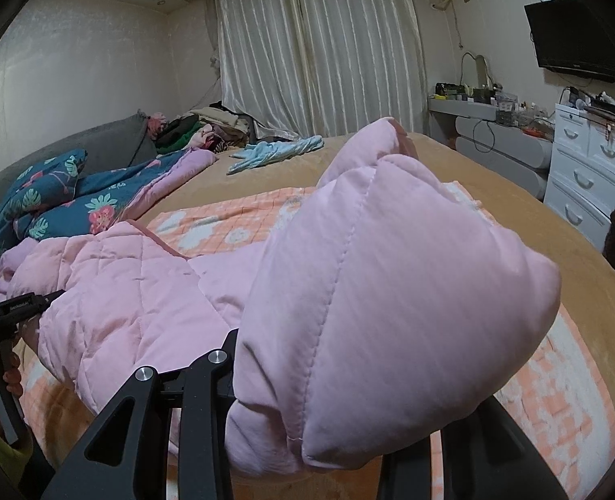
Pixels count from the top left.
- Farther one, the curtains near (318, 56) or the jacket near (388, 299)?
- Probably the curtains.
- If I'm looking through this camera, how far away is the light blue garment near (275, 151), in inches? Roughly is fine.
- It's 44 inches away.
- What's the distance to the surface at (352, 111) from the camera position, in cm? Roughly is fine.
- It's roughly 234 centimeters from the lens.
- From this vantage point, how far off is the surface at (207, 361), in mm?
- I'd say 71 millimeters.
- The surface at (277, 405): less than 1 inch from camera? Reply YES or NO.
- NO
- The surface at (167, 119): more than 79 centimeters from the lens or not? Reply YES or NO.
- YES
